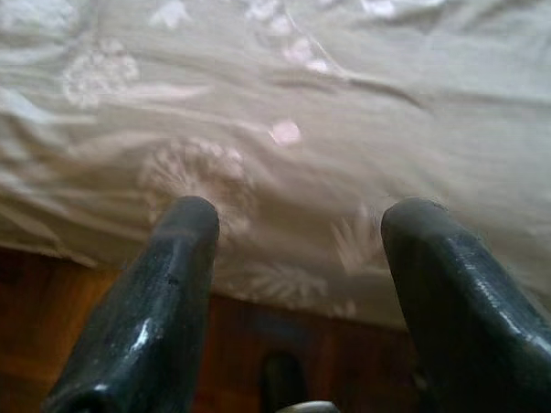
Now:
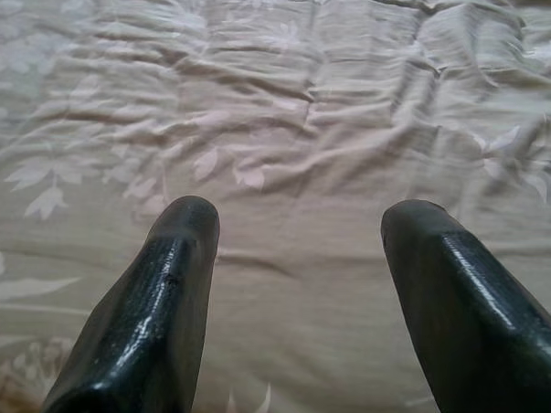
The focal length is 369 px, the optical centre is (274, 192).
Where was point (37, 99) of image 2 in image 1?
out of view
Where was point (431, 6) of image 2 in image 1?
out of view
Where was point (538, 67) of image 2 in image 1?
out of view
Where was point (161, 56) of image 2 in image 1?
out of view
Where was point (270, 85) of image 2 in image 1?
out of view
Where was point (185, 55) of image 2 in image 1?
out of view
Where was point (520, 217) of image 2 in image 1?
out of view
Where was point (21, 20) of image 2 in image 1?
out of view
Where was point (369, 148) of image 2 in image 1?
out of view
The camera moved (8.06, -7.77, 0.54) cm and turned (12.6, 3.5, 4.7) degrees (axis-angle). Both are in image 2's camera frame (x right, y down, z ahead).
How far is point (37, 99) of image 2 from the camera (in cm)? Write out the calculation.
In image 1: out of view, so can't triangulate
Depth by eye ~ 36.7 cm
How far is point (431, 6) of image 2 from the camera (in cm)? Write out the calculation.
In image 1: out of view, so can't triangulate
Depth by eye ~ 51.2 cm
